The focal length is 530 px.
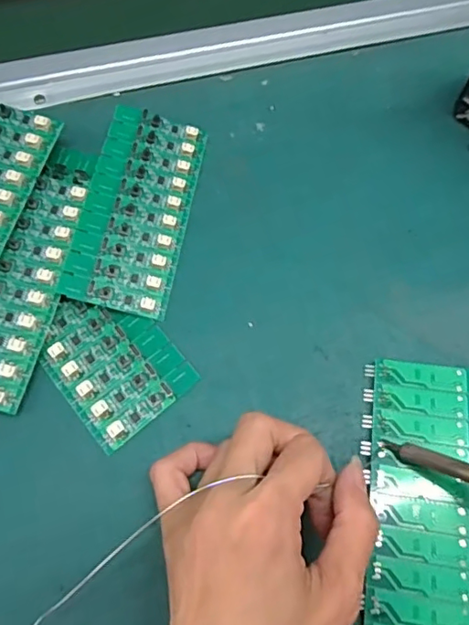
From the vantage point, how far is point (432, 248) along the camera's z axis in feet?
1.093

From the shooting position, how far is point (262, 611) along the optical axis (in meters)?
0.201

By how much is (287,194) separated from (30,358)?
7.27 inches

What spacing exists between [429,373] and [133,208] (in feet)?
0.644

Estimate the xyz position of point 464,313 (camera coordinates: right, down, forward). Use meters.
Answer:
(0.136, 0.000, 0.319)

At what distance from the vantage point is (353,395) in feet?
0.976

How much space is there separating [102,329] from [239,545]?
0.148 m

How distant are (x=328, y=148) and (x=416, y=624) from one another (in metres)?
0.275

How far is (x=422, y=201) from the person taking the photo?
34.5 centimetres

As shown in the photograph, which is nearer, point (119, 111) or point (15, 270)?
point (15, 270)

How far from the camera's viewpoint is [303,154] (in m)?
0.356

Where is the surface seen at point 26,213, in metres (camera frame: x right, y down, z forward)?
(-0.125, -0.060, 0.313)

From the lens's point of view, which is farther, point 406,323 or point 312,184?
point 312,184

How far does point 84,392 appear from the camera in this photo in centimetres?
28.9

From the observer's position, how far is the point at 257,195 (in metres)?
0.341

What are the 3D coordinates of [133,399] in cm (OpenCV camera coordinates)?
(-5.5, 4.6, 29.2)

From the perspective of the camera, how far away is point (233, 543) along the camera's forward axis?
8.16 inches

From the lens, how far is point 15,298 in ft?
0.986

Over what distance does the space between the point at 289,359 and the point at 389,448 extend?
0.228ft

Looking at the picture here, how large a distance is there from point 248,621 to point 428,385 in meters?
0.155

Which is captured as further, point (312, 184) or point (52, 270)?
point (312, 184)
